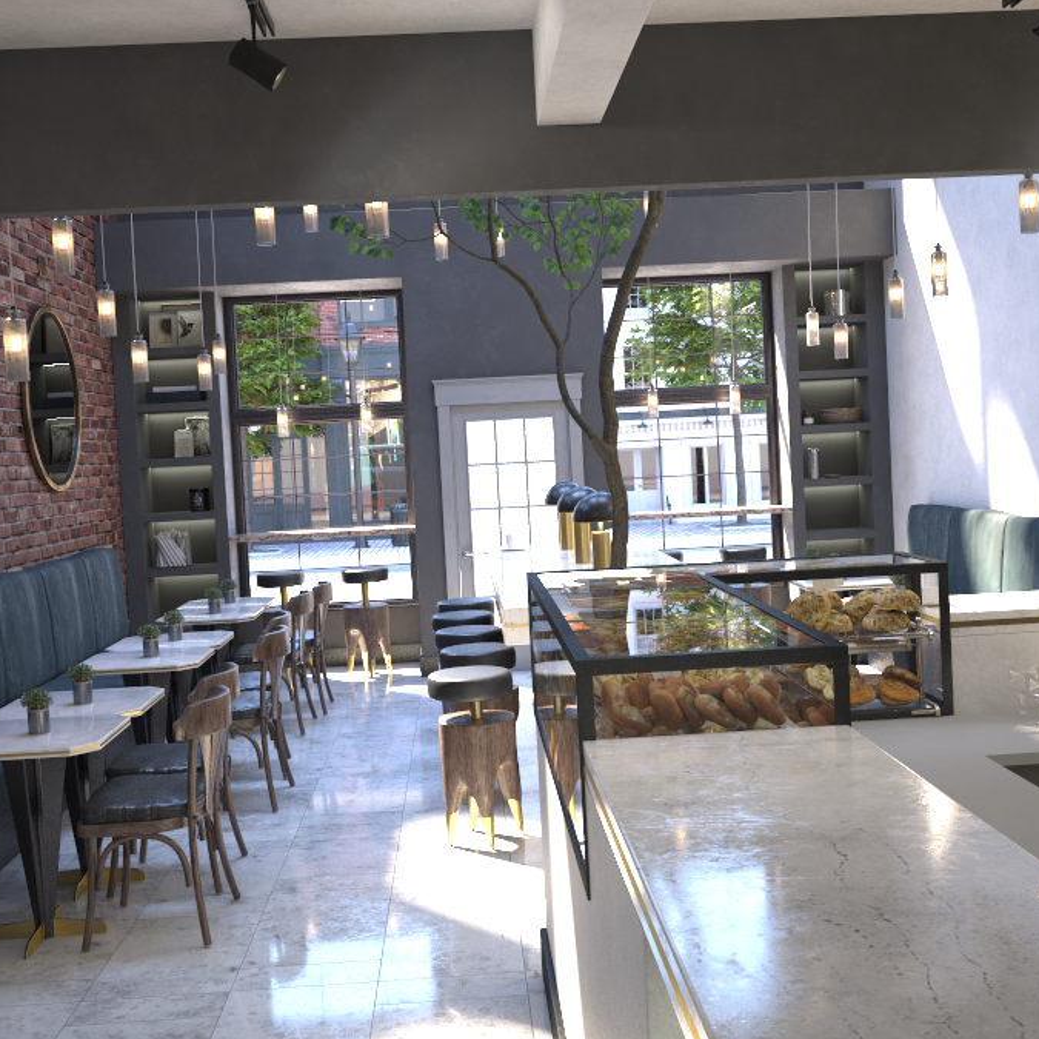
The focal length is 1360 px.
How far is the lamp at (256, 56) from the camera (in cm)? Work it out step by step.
Edges: (249, 1), (273, 90)
True size ≈ 25.4 cm
Size in the image = √((273 - 249)² + (90 - 1)²) = 92 px
Distance = focal length · true size / size in the image = 1360 · 25.4 / 92 = 375.5 cm
